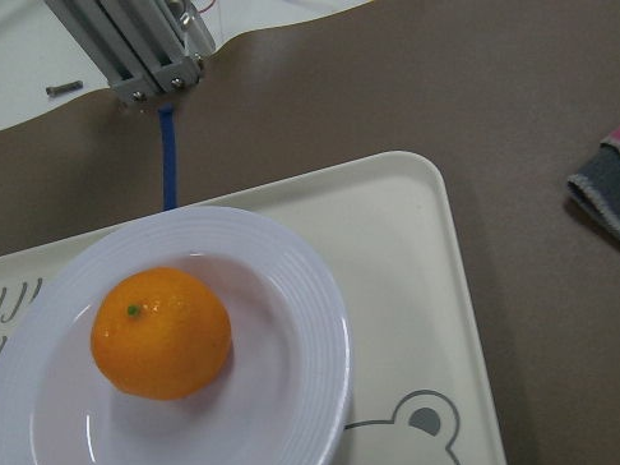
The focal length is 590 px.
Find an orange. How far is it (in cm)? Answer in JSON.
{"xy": [162, 328], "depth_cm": 28.7}
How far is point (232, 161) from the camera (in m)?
0.398
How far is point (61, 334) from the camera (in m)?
0.336
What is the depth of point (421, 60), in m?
0.401
